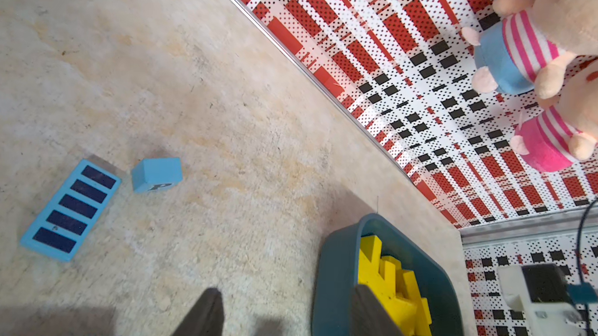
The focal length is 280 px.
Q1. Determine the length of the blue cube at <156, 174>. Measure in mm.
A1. 38 millimeters

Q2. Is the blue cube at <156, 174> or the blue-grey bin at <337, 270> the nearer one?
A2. The blue cube

